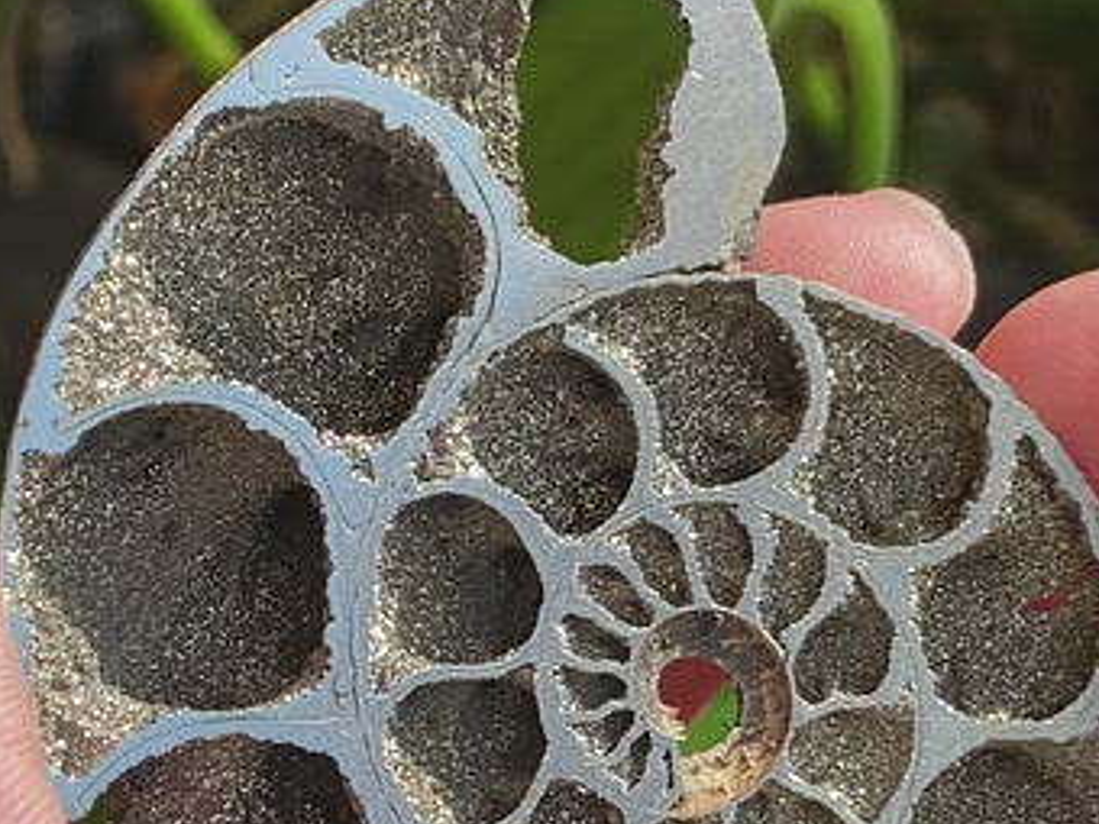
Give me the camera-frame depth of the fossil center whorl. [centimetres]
18.2 centimetres
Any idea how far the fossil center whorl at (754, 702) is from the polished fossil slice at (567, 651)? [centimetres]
1.1 centimetres
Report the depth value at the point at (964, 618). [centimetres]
18.1 centimetres
